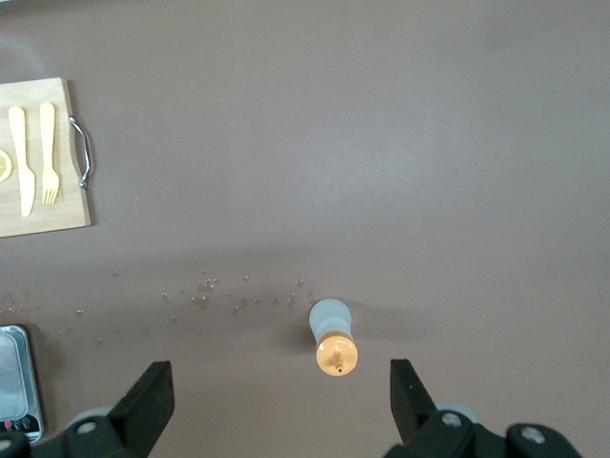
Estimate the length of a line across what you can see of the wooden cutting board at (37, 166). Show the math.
Actual size ≈ 24.3 cm
Endpoints: (28, 81), (45, 231)
Size in the image = √((45 − 28)² + (231 − 81)²) = 151 px
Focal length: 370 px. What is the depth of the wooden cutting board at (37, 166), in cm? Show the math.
Depth = focal length × actual size ÷ size in the image = 370 × 24.3 ÷ 151 = 59.5 cm
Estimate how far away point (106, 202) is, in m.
0.613
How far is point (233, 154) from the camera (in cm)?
60.6
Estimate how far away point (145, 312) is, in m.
0.627
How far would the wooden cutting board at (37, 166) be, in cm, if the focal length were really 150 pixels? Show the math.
Depth = focal length × actual size ÷ size in the image = 150 × 24.3 ÷ 151 = 24.1 cm
